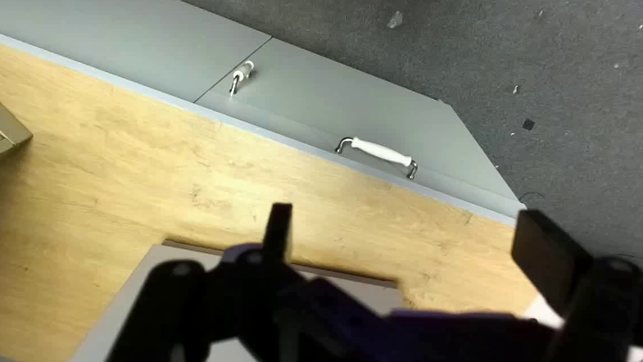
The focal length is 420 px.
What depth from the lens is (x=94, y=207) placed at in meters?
0.559

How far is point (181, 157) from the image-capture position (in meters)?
0.516

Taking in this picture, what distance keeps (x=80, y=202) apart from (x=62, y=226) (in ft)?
0.179

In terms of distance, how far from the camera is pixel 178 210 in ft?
1.814

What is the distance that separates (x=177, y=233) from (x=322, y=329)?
0.527m

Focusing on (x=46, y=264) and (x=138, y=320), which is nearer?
(x=138, y=320)

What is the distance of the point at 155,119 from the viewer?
49.6 cm

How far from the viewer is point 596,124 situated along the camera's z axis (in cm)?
121.1

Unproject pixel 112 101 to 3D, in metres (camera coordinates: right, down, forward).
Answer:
(-0.246, -0.094, 0.489)

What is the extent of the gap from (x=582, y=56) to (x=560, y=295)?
1238 mm

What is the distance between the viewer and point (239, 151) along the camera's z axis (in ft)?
1.666

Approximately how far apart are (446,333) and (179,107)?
0.458 metres

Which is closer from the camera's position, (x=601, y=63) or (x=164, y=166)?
(x=164, y=166)

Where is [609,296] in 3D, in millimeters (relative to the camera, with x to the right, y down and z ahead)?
(65, 26, 94)

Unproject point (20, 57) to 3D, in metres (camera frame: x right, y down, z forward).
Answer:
(-0.343, -0.141, 0.471)

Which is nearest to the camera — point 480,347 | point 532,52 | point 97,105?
point 480,347

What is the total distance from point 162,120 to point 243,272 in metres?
0.433

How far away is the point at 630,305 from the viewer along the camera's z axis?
91 mm

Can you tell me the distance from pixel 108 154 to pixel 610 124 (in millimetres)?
1305

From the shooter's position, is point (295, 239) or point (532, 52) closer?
point (295, 239)

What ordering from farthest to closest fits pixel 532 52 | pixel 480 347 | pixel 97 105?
pixel 532 52
pixel 97 105
pixel 480 347

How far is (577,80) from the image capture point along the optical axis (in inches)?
45.59

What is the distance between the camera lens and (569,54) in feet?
3.697
